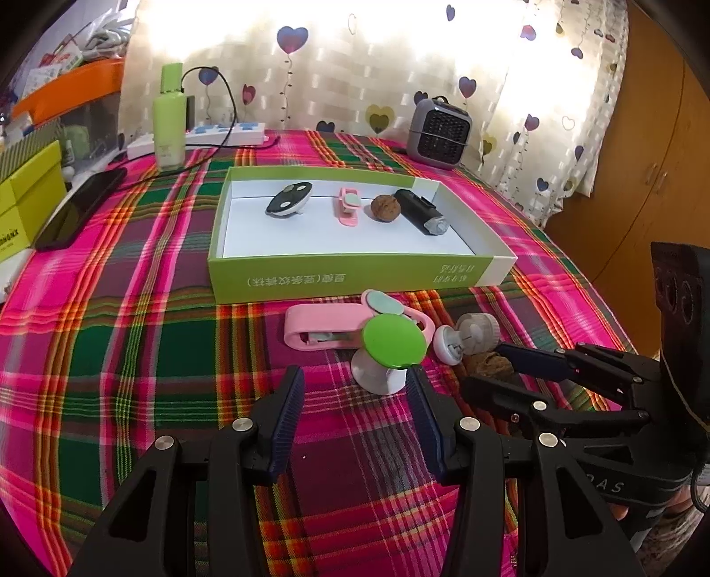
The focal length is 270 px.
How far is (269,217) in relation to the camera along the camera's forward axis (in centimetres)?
22.9

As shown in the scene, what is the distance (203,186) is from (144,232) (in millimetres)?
94

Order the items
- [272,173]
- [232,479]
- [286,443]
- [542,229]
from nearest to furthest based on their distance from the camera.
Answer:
[232,479] → [286,443] → [272,173] → [542,229]

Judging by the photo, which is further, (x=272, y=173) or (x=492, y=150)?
(x=492, y=150)

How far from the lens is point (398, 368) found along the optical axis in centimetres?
12.2

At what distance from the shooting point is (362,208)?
0.887 ft

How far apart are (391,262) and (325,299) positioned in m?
0.049

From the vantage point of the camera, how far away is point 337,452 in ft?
0.378

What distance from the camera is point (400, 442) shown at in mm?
124

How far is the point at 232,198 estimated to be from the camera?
239 millimetres

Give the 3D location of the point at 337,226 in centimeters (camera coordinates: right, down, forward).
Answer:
(-1.6, -6.8, 23.8)

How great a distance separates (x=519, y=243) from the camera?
319mm

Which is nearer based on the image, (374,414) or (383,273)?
(374,414)

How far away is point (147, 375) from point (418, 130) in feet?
1.693

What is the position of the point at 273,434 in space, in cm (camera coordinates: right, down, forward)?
(-2.4, 4.0, 7.3)

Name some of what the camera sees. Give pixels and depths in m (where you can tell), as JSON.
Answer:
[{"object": "green bottle", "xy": [170, 118], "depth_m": 0.225}, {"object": "small grey heater", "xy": [439, 133], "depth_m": 0.415}, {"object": "yellow-green box", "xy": [27, 200]}, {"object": "tabletop", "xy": [133, 337], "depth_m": 0.125}, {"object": "black phone", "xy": [82, 209]}, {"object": "white power strip", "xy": [213, 136], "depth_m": 0.334}]

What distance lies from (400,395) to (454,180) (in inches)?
16.94

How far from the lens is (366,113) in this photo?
1.735 feet
